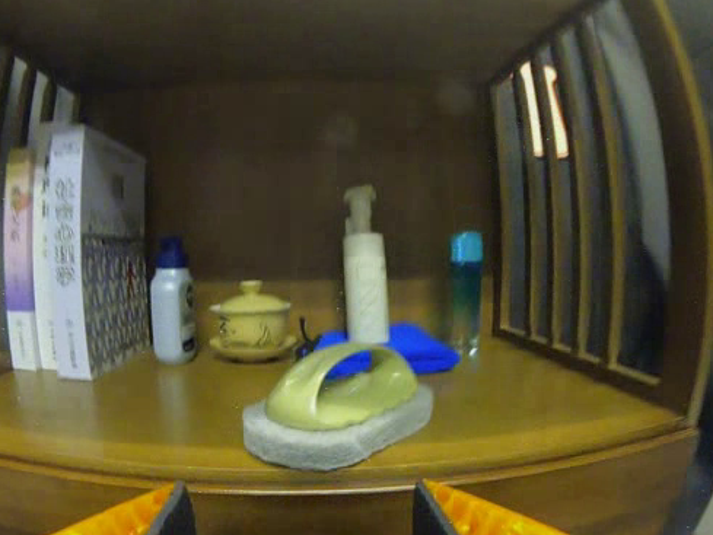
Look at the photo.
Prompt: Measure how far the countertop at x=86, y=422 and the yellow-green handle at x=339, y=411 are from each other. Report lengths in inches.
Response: Approximately 6.8 in

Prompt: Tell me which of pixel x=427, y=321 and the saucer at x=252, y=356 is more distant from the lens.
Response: Pixel x=427, y=321

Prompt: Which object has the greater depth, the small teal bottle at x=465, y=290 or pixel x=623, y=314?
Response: The small teal bottle at x=465, y=290

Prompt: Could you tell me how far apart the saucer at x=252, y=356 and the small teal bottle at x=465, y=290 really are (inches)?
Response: Approximately 9.5 in

